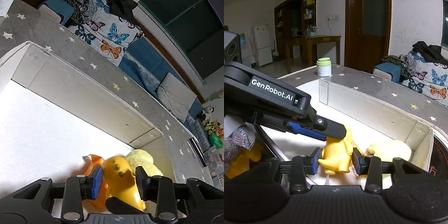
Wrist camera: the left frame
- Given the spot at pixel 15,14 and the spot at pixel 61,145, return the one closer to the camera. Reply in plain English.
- Between the spot at pixel 15,14 and the spot at pixel 61,145, the one closer to the camera is the spot at pixel 61,145.
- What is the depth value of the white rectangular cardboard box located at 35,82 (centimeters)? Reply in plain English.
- The camera sees the white rectangular cardboard box located at 35,82 at a depth of 20.5 centimetres.
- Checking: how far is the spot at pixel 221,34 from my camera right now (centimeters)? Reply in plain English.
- Looking through the camera, the spot at pixel 221,34 is about 221.9 centimetres away.
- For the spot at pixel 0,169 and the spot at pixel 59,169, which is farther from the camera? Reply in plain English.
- Looking at the spot at pixel 0,169 and the spot at pixel 59,169, the one further back is the spot at pixel 59,169.
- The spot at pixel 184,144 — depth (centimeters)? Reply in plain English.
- The scene depth at the spot at pixel 184,144 is 60.9 centimetres.
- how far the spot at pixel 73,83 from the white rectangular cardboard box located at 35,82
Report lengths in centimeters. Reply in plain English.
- The vector from the spot at pixel 73,83 to the white rectangular cardboard box located at 35,82 has a length of 5.4 centimetres.
